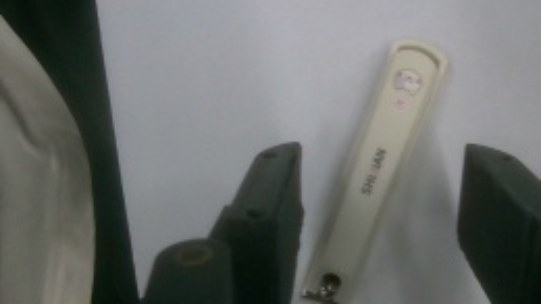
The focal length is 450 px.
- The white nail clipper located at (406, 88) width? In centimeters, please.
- 1.3 centimeters
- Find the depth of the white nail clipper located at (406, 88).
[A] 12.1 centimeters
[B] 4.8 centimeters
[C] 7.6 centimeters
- [A]
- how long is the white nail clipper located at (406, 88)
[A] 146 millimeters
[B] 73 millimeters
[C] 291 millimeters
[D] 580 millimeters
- [B]
